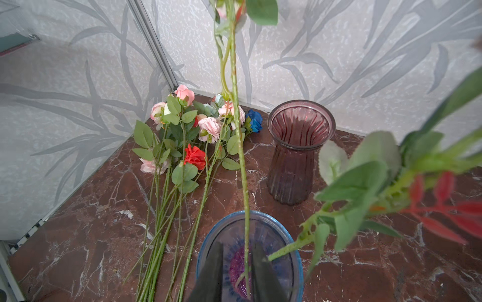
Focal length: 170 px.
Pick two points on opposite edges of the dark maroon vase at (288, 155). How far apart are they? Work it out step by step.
Physical span ≈ 21.7 cm
Opposite edges: (272, 197), (311, 101)
Span in pixels = sqrt((311 - 272)^2 + (197 - 101)^2) = 104 px
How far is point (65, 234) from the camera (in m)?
0.453
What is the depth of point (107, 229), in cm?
44.2
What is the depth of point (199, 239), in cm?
39.2
